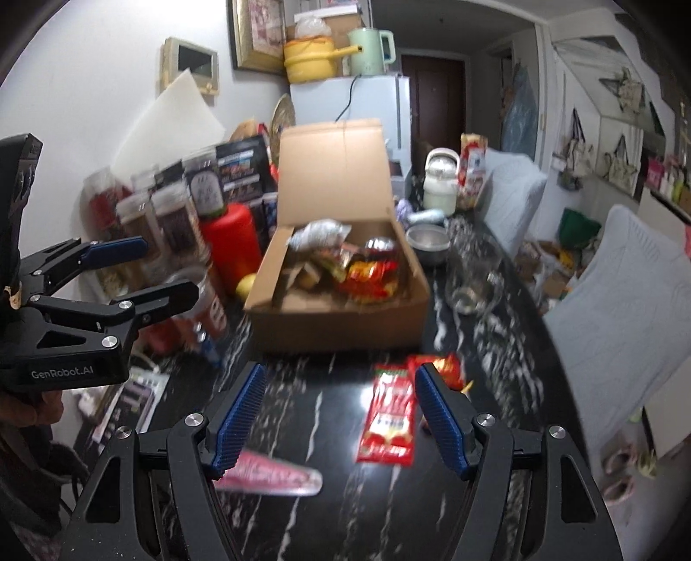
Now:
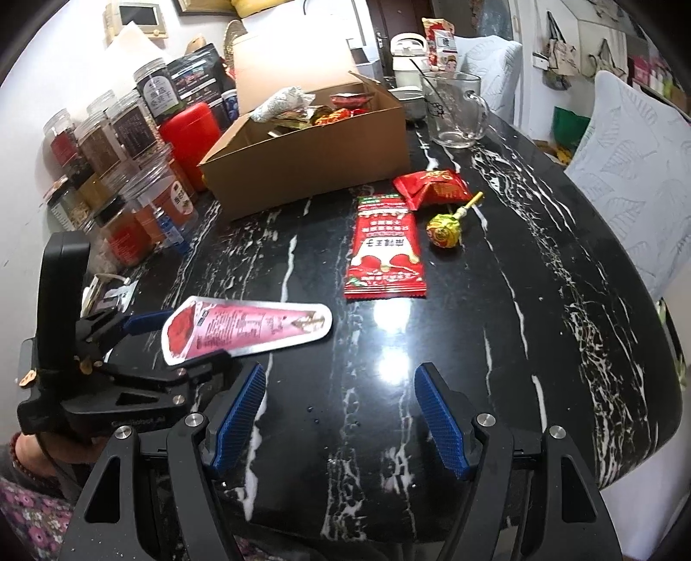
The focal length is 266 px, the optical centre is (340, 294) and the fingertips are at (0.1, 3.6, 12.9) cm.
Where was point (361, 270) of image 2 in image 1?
[370, 442]
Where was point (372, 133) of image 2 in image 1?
[397, 318]
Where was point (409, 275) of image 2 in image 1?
[403, 450]
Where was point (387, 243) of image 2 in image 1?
[392, 421]
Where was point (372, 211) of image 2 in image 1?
[385, 388]
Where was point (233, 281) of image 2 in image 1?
[268, 421]
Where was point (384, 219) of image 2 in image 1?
[393, 399]
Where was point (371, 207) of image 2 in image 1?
[385, 384]
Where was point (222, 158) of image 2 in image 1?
[266, 313]
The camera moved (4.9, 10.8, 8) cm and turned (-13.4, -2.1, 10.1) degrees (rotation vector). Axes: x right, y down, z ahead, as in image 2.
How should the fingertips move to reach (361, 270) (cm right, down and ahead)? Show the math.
Same point in image 1: (370, 442)
Lens distortion: too large to triangulate
Estimated depth ≈ 20.5 cm
Right of the camera = (x - centre x) · depth / focal length = (361 - 340) · 20.5 / 266 = 1.6 cm
Down from the camera = (y - centre y) · depth / focal length = (270 - 294) · 20.5 / 266 = -1.8 cm
From the fingertips = (right, down, depth) - fingertips = (1.6, -1.8, 20.5) - (0.1, 3.6, 12.9) = (1.5, -5.4, 7.6) cm
Between the fingers? no
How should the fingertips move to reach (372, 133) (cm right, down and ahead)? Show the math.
Same point in image 1: (397, 318)
Lens distortion: too large to triangulate
Estimated depth ≈ 24.0 cm
Right of the camera ≈ 3.3 cm
Down from the camera ≈ -16.8 cm
From the fingertips = (right, down, depth) - fingertips = (3.3, -16.8, 24.0) - (0.1, 3.6, 12.9) = (3.2, -20.4, 11.1) cm
Between the fingers? no
